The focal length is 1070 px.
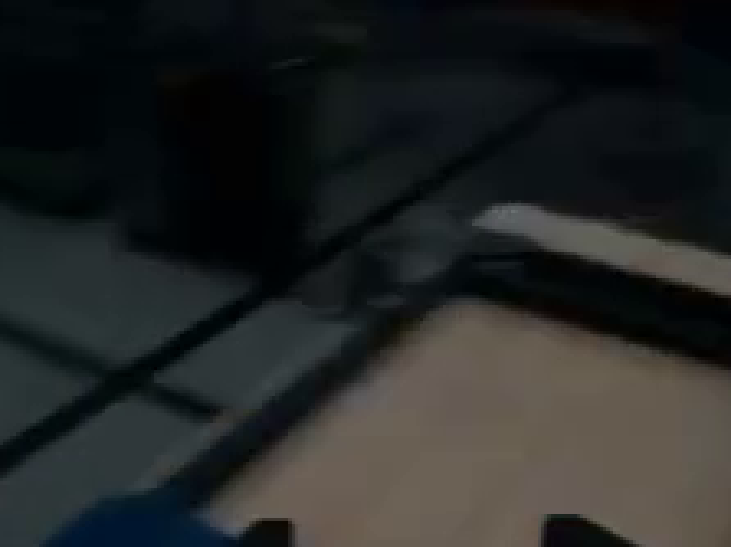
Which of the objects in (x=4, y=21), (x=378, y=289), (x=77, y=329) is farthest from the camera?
(x=4, y=21)

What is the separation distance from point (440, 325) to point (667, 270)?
0.197 metres

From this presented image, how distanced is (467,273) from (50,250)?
7.136 feet

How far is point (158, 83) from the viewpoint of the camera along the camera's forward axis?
2564 millimetres

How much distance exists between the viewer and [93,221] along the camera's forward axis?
2966 mm

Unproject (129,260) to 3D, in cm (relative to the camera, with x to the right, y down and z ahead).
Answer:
(-61.7, -3.1, 276.6)

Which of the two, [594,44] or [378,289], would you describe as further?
[594,44]

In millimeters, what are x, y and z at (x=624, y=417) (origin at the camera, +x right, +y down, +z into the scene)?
(161, 91, 664)

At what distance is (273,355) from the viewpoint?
7.784 feet

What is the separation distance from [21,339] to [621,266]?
183.5 cm

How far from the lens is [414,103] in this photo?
3.762 metres

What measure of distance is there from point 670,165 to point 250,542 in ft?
11.304

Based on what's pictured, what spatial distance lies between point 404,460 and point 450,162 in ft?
9.046

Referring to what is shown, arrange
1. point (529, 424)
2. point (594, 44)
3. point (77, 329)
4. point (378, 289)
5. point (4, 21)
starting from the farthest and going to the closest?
point (594, 44) > point (4, 21) > point (77, 329) > point (378, 289) > point (529, 424)

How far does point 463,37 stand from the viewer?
421.5 centimetres

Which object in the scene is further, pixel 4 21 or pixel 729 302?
pixel 4 21

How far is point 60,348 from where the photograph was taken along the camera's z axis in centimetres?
235.2

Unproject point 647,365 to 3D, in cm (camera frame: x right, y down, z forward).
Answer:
(19.0, 6.3, 72.5)

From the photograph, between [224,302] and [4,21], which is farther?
[4,21]

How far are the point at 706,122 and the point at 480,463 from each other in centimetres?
284.0

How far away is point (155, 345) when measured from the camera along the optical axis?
2375 millimetres

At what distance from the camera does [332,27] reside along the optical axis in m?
3.966

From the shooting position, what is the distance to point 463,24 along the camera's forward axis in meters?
4.198
